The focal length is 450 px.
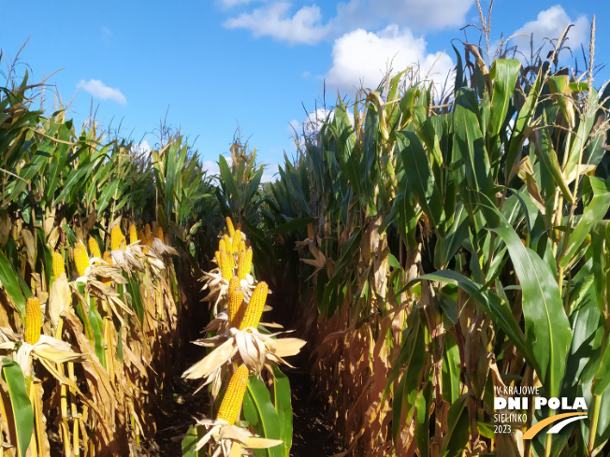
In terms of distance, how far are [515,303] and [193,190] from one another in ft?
13.4

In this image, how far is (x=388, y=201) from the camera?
2328mm

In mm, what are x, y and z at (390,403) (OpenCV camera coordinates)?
(484, 988, 2516)

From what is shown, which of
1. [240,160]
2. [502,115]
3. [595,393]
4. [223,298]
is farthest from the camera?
[240,160]

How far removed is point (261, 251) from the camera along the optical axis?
5203 millimetres

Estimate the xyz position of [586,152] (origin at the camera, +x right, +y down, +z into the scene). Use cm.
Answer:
(96, -26, 152)

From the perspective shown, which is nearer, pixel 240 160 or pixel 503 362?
pixel 503 362

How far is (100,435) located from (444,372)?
1.81 meters

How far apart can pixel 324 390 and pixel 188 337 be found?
232 centimetres

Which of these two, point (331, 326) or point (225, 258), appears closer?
point (225, 258)

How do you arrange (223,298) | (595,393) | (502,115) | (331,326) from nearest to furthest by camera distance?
(595,393), (502,115), (223,298), (331,326)

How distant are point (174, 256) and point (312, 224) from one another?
1848mm

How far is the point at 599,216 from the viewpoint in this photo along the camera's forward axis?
4.12 ft

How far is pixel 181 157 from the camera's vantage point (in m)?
4.50

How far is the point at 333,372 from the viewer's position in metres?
3.69

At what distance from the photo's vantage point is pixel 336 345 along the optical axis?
134 inches

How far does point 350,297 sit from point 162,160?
2766mm

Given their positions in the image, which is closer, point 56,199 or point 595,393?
point 595,393

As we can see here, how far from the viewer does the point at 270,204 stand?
5.82m

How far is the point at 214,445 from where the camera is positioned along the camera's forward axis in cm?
125

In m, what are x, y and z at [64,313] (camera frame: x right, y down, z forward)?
(-1.01, 0.36, 1.86)

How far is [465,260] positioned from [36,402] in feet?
6.12

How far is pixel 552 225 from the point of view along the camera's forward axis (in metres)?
1.38
